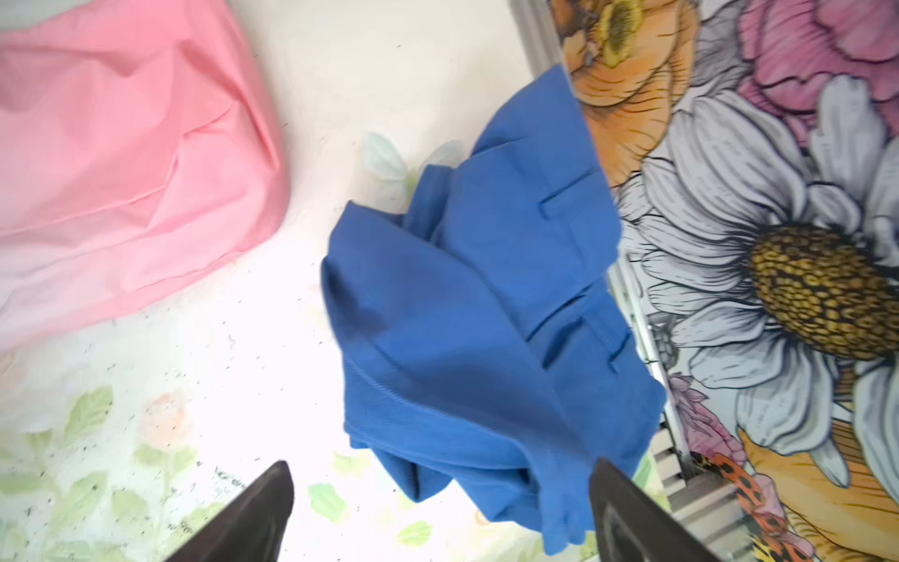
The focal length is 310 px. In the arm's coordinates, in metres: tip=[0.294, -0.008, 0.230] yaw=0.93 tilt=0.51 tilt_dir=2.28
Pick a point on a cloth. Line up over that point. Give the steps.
Cloth: at (501, 385)
Going straight down, the gripper lands at: (418, 388)
Offset right in the image ~ 0.058 m
Offset up in the image ~ -0.004 m
Image right, in the arm's axes = (cos(yaw), sin(yaw)) = (cos(0.93), sin(0.93)) = (0.598, 0.802)
Image up, in the arm's axes = (-sin(yaw), cos(yaw)) = (-0.802, 0.598)
Move = offset right * image right + offset up * image up = 0.058 * (0.598, 0.802) + (-0.004) * (-0.802, 0.598) = (0.038, 0.044) m
Goal = tip + move = (0.294, -0.008) + (0.038, 0.044) = (0.332, 0.036) m
Distance to move = sqrt(0.038**2 + 0.044**2) = 0.058 m
Lined up already (within 0.02 m)? 0.058 >= 0.02, so no
